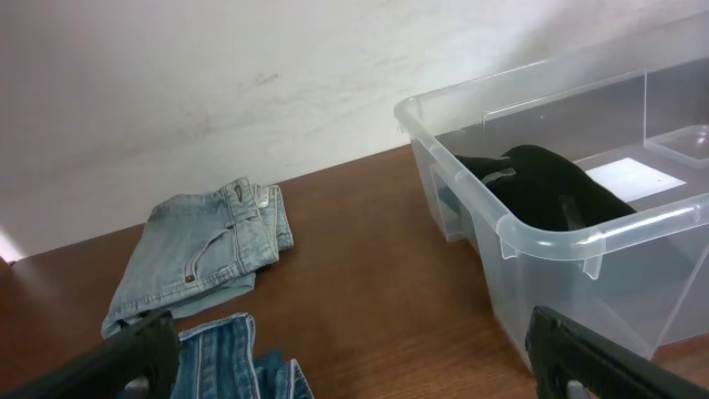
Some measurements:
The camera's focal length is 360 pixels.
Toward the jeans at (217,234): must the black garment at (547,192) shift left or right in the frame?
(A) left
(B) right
A
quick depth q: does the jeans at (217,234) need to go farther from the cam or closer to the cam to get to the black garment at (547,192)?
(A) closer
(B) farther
A
